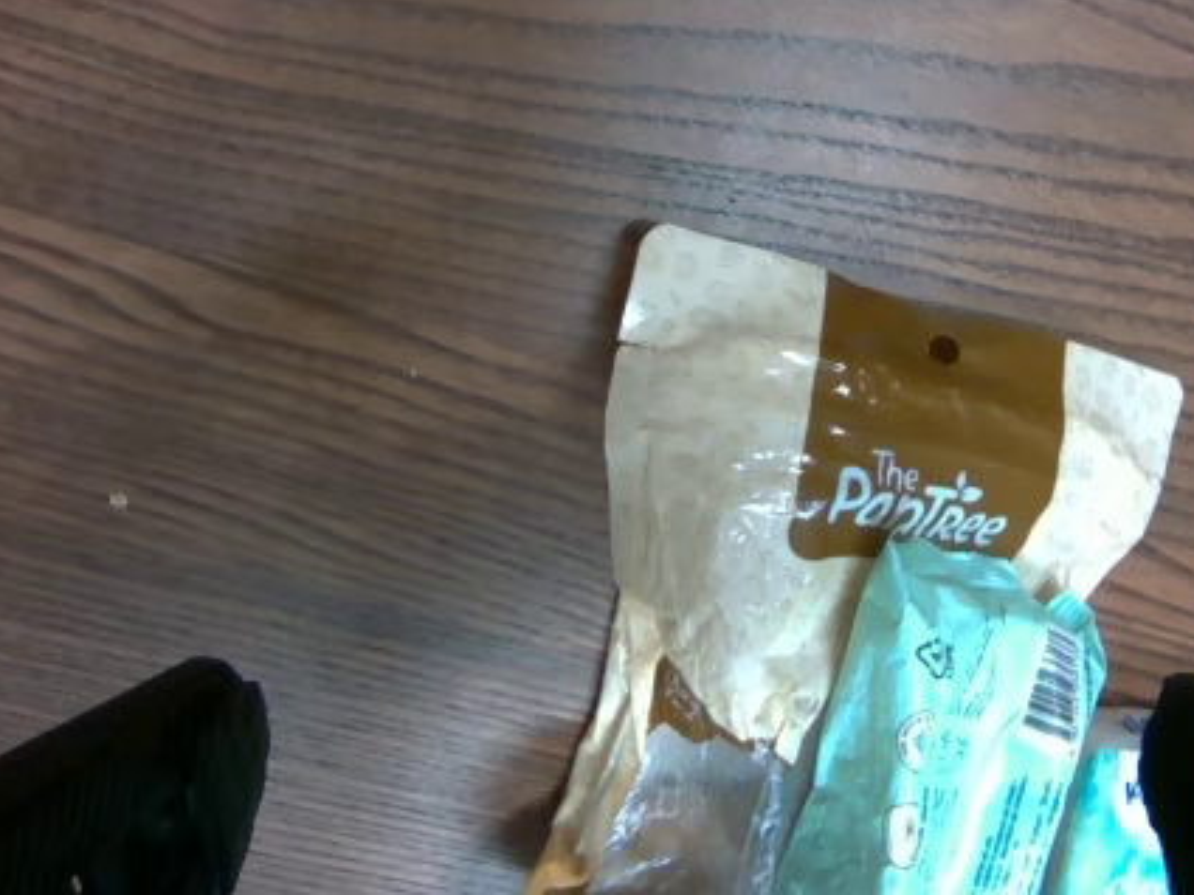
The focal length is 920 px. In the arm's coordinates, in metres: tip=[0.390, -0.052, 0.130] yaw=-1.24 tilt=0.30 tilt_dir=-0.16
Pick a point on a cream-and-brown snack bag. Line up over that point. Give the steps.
Cream-and-brown snack bag: at (840, 417)
Going straight down, the gripper lands at: (620, 453)
Gap right in the image ~ 0.047 m
Gap up in the image ~ 0.008 m
Image right, in the arm's axes = (cos(yaw), sin(yaw)) = (cos(-1.24), sin(-1.24)) = (0.325, -0.946)
Image up, in the arm's axes = (-sin(yaw), cos(yaw)) = (0.946, 0.325)
Move = gap right * image right + gap up * image up = 0.047 * (0.325, -0.946) + 0.008 * (0.946, 0.325) = (0.023, -0.042) m
New position = tip + move = (0.390, -0.052) + (0.023, -0.042) = (0.413, -0.094) m
Length of the move = sqrt(0.023**2 + (-0.042)**2) = 0.048 m
Lined up before the move (within 0.02 m)? 0.048 >= 0.02, so no
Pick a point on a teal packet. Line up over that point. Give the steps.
Teal packet: at (970, 682)
Going straight down, the gripper lands at: (620, 453)
Gap right in the image ~ 0.075 m
Gap up in the image ~ -0.049 m
Image right, in the arm's axes = (cos(yaw), sin(yaw)) = (cos(-1.24), sin(-1.24)) = (0.325, -0.946)
Image up, in the arm's axes = (-sin(yaw), cos(yaw)) = (0.946, 0.325)
Move = gap right * image right + gap up * image up = 0.075 * (0.325, -0.946) + (-0.049) * (0.946, 0.325) = (-0.022, -0.087) m
New position = tip + move = (0.390, -0.052) + (-0.022, -0.087) = (0.368, -0.139) m
Length of the move = sqrt((-0.022)**2 + (-0.087)**2) = 0.090 m
Lined up before the move (within 0.02 m)? 0.090 >= 0.02, so no
